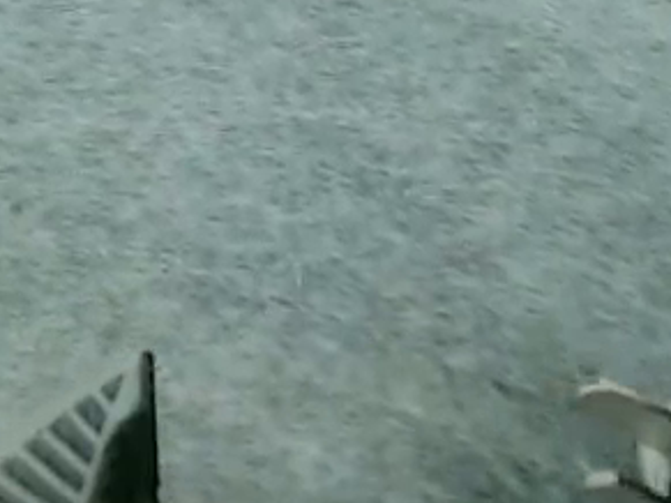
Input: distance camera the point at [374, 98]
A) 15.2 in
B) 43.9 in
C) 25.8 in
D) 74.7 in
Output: A
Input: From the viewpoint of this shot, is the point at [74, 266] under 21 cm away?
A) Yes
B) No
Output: B
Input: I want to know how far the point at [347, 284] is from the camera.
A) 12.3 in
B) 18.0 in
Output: A
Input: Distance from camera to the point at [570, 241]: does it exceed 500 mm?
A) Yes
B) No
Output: B
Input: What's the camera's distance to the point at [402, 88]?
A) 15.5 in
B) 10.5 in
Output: A
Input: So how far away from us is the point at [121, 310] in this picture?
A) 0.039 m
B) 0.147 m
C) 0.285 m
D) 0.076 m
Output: C
